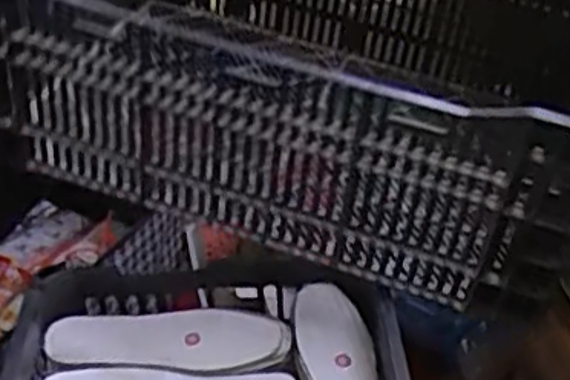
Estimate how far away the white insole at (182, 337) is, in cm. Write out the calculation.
Edges: (43, 340), (291, 340)
True span ≈ 23.6 cm
Span in the image = 291 - 43 = 248 px
Focal length ≈ 880 px
Depth = focal length · true span / span in the image = 880 · 23.6 / 248 = 83.7 cm
